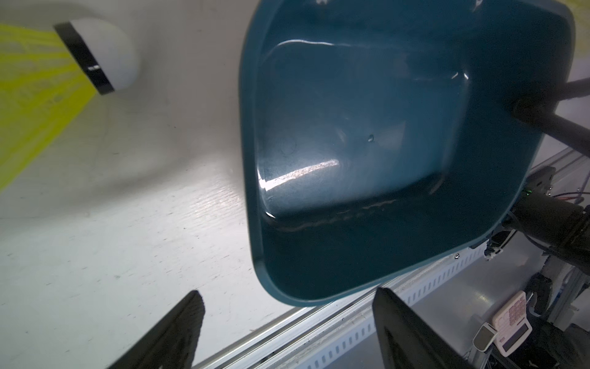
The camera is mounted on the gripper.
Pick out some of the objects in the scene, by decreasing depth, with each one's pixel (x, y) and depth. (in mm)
1. white calculator: [512, 324], 547 mm
2. teal plastic bin: [382, 141], 182 mm

